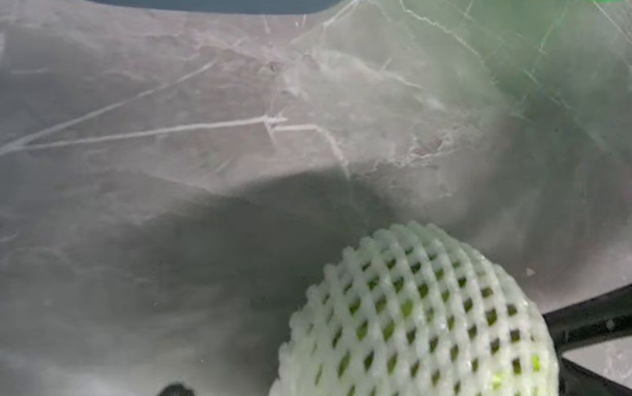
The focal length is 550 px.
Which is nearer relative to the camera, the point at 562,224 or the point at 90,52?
the point at 90,52

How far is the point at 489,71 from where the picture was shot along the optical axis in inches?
10.91

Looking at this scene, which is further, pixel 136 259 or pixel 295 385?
pixel 136 259

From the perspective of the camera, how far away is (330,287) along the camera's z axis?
16.7 cm

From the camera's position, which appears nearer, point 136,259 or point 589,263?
point 136,259

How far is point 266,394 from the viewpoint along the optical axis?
0.202 m

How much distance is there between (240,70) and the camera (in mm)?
210

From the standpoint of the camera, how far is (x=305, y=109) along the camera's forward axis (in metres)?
0.222

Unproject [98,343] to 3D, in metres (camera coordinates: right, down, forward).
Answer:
(-0.061, 0.038, 0.181)

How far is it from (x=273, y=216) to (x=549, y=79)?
0.189 m

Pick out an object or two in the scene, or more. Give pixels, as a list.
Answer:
- foam net [423,326]

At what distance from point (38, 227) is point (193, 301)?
0.165ft

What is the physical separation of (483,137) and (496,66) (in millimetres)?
42

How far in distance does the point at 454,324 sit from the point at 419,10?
161mm

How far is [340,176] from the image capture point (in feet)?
0.740

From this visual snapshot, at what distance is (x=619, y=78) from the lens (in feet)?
1.114

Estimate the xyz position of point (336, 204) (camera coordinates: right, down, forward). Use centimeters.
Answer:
(0.9, 0.1, 22.3)

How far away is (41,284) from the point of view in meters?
0.175
